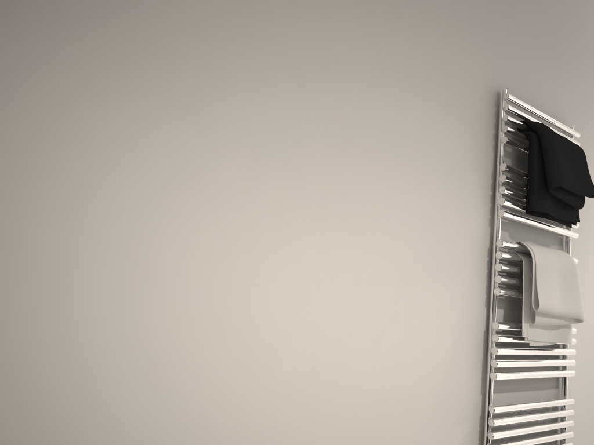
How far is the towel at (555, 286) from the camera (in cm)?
158.9
